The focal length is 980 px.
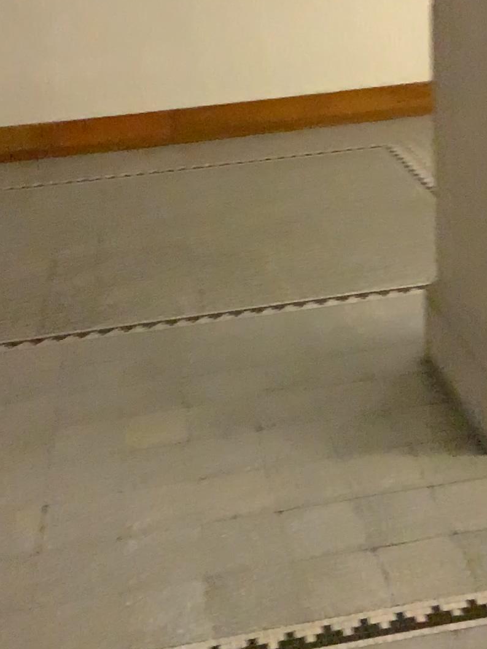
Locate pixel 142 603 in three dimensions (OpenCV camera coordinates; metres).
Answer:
(-0.23, 0.63, 2.29)

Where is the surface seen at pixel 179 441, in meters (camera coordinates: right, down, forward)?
(-0.19, 0.34, 2.91)

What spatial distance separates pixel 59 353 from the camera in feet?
11.5

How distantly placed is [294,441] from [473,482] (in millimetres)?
538

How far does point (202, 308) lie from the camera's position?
3.76 m

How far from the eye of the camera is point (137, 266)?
422 centimetres

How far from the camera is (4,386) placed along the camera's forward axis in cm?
333

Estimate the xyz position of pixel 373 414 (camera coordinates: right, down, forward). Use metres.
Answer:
(0.39, 0.27, 2.94)

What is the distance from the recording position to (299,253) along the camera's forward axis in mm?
4186

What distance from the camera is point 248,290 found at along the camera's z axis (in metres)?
3.87

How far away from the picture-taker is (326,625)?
2163mm

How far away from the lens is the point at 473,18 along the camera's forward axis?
7.66 ft

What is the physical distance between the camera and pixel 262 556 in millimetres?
2395
